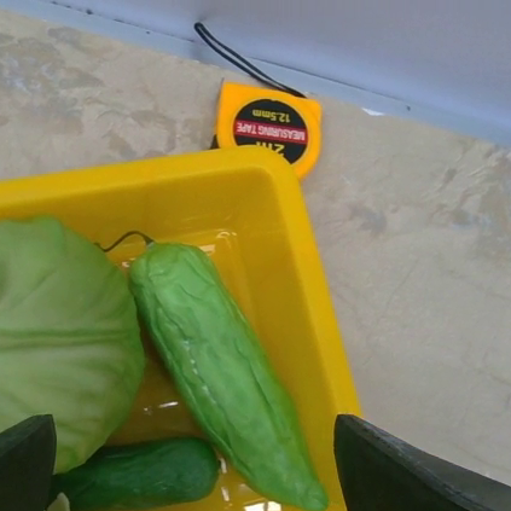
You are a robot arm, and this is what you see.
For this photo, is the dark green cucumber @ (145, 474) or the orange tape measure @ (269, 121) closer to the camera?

The dark green cucumber is closest.

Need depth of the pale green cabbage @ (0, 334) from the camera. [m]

Roughly 0.162 metres from the viewpoint.

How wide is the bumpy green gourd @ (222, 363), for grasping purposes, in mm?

39 millimetres or so.

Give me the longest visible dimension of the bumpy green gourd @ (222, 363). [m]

It measures roughly 0.126 metres.

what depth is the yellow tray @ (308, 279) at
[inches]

That's 8.3 inches.

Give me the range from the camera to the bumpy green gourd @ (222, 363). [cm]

Maybe 21.6 centimetres.

